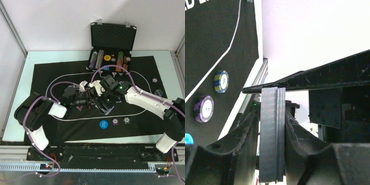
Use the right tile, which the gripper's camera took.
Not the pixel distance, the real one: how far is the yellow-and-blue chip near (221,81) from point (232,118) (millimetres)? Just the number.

130

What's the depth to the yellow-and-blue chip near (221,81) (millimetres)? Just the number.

288

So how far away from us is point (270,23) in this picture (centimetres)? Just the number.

66.3

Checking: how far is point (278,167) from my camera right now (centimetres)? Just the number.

10.6

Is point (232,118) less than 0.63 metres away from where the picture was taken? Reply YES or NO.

YES

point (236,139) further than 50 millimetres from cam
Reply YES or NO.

YES

